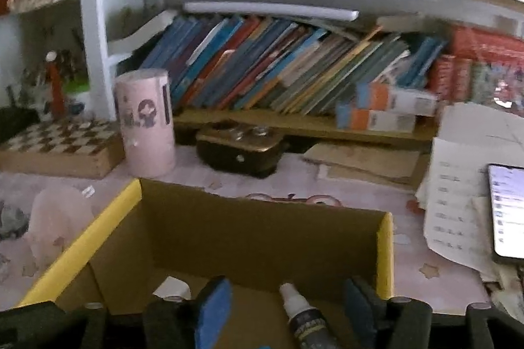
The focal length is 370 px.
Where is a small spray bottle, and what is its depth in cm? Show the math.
Location: (313, 336)
Opposite edges: (297, 345), (328, 326)
Apparent span = sqrt((328 - 297)**2 + (345 - 326)**2) = 36 px
True span ~ 3.0 cm
Depth = focal length * true span / apparent span = 370 * 3.0 / 36 = 30.8 cm
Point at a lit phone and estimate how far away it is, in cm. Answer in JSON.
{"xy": [516, 214], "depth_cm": 39.7}
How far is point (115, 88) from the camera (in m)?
0.491
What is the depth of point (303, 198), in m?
0.513
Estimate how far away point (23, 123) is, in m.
0.660
